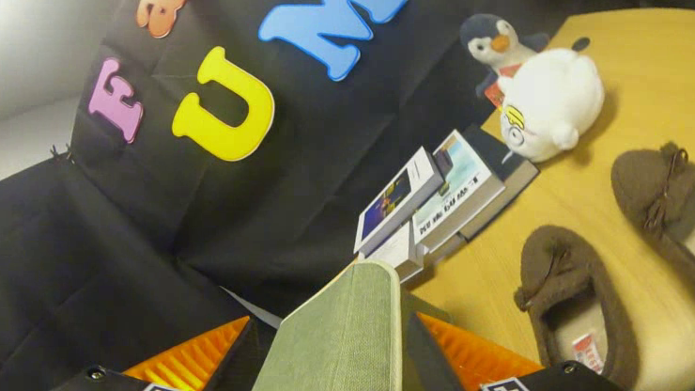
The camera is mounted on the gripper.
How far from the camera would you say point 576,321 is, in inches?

Maybe 8.2 inches.

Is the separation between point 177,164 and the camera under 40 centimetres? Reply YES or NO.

NO

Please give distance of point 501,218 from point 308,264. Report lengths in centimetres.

I'd say 74.1 centimetres.

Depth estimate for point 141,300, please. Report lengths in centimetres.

Estimated at 77.6 centimetres.

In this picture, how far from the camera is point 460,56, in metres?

It's about 0.678 metres away.

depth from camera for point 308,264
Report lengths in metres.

Around 1.022 metres.

